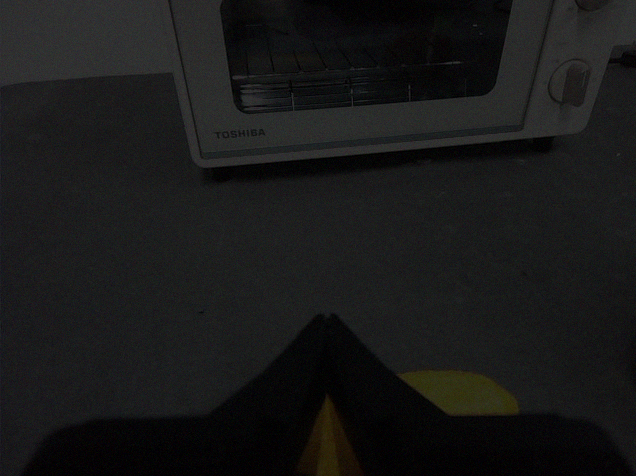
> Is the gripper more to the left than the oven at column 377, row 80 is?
yep
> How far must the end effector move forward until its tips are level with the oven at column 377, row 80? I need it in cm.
29.4
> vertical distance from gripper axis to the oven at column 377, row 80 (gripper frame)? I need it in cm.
6.3 up
